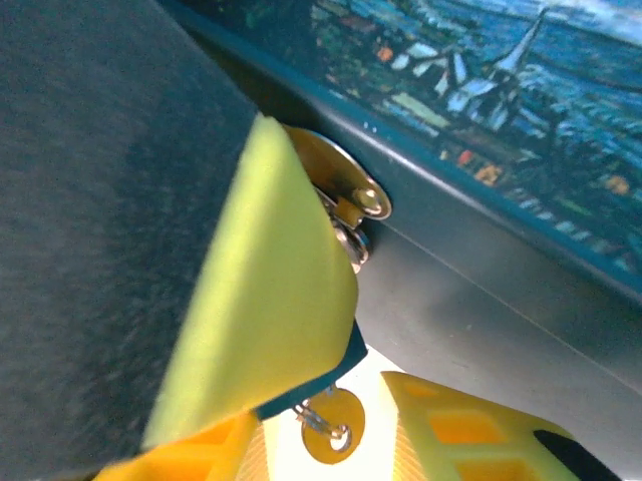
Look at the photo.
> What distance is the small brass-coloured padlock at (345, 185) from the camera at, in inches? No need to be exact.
Roughly 3 in.
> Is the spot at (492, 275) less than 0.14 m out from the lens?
Yep.
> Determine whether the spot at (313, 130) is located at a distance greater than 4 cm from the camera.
Yep.
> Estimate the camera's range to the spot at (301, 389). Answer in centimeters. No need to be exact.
Roughly 7 cm.
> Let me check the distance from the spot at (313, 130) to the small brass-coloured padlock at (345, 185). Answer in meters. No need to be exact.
Roughly 0.01 m.
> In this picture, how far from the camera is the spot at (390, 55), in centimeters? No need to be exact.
Roughly 6 cm.
